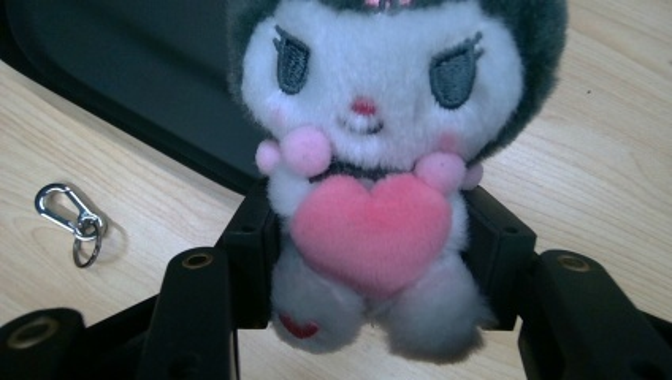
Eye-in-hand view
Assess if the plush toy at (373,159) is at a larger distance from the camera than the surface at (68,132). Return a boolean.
False

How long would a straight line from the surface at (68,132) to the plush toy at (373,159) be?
24.6 cm.

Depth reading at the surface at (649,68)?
21.4 cm.

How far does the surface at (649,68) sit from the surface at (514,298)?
23.3 cm.

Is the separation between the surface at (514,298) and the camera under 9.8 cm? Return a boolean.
True

